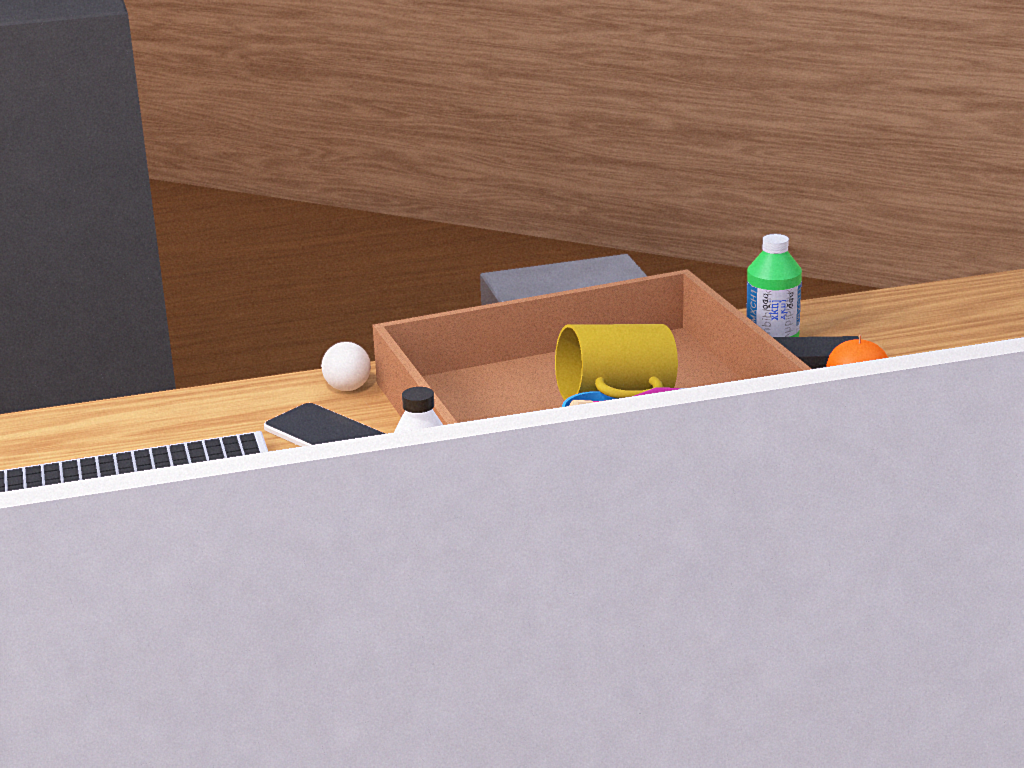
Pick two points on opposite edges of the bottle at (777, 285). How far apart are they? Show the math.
Real size ≈ 6.2 cm
Endpoints: (747, 284), (800, 286)
Size in the image = √((800 - 747)² + (286 - 284)²) = 53 px
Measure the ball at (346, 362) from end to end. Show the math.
Real size ≈ 5.5 cm
Endpoints: (346, 342), (346, 390)
Size in the image = 390 - 342 = 48 px
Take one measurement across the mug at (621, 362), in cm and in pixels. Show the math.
Real size ≈ 13.5 cm
Endpoints: (555, 362), (677, 362)
Size in the image = 677 - 555 = 122 px
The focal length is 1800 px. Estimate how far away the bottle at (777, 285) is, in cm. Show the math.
Distance = focal length × real size / size in the image = 1800 × 6.2 / 53 = 210.6 cm
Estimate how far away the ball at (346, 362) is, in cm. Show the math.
Distance = focal length × real size / size in the image = 1800 × 5.5 / 48 = 206.2 cm
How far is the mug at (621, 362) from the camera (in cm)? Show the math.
Distance = focal length × real size / size in the image = 1800 × 13.5 / 122 = 199.2 cm
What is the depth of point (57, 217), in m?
2.79
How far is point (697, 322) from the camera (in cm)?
216.5
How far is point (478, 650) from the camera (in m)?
1.20
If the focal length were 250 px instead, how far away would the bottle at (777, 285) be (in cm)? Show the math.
Distance = focal length × real size / size in the image = 250 × 6.2 / 53 = 29.2 cm
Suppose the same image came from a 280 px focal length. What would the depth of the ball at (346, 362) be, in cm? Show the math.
Distance = focal length × real size / size in the image = 280 × 5.5 / 48 = 32.1 cm
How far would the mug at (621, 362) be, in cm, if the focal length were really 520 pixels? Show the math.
Distance = focal length × real size / size in the image = 520 × 13.5 / 122 = 57.5 cm
